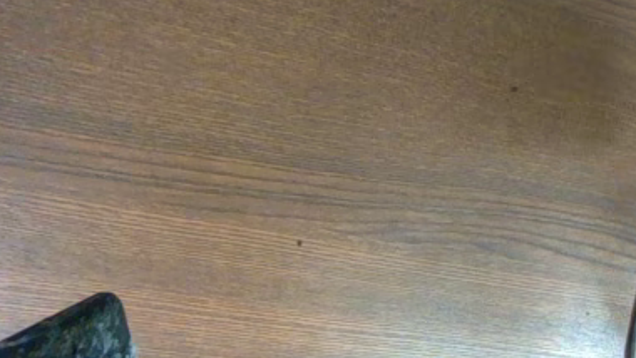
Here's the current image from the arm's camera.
Query: Tell me if the spot at pixel (255, 139) is nearer to the camera than 60 cm. (Y/N)
Result: Y
Query: please estimate depth for the spot at pixel (370, 278)
In cm, please.
Result: about 34.9 cm
Query: How much distance separates the camera from the spot at pixel (87, 209), in cm?
Result: about 32.4 cm
Query: I'd like the distance from the camera to the spot at pixel (394, 163). In cm, please.
Result: about 33.8 cm
Query: What's the depth of the spot at pixel (52, 343) in this frame, in cm?
Result: about 8.2 cm
Query: What's the range from the camera to the spot at pixel (601, 116), in cm?
Result: about 34.9 cm
